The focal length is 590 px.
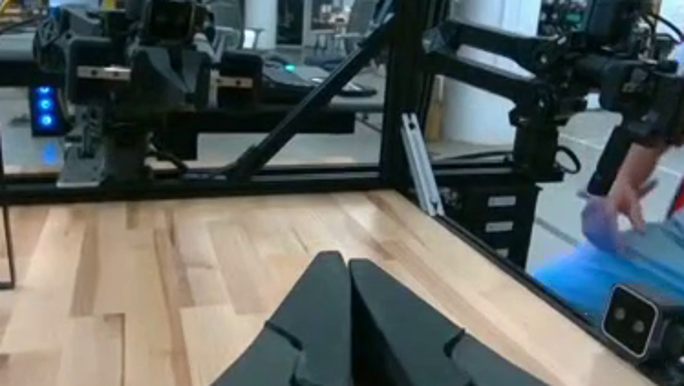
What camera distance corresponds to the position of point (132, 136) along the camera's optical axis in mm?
659

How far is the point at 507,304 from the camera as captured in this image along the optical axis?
0.476m

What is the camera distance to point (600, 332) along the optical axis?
45.3cm

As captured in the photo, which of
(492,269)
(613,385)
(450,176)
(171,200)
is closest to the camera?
(613,385)

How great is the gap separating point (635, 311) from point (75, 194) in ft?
1.654

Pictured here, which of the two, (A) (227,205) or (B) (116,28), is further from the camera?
(A) (227,205)

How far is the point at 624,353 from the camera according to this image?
0.434 m

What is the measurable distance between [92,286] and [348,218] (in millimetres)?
256

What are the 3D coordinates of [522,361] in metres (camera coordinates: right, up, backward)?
(0.120, -0.113, -0.410)

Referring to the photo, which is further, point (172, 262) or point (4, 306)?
point (172, 262)

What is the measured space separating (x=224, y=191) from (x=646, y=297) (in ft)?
1.332

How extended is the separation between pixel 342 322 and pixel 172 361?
1.053 feet

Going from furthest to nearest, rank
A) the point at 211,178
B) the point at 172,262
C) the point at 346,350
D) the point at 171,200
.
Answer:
the point at 211,178 → the point at 171,200 → the point at 172,262 → the point at 346,350

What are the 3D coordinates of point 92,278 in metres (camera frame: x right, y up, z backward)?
(-0.193, -0.066, -0.443)

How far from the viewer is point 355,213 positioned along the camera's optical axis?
60.8 centimetres

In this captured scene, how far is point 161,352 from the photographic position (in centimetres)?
37.6

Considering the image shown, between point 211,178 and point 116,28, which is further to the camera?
point 211,178

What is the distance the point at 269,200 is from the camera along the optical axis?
2.011ft

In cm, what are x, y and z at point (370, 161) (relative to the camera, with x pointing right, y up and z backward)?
(3.5, 4.2, -78.8)

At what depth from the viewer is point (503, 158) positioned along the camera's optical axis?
0.891 metres

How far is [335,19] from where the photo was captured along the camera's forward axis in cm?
344.4

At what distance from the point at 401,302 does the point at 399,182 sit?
64.2 cm

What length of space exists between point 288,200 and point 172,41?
0.678ft
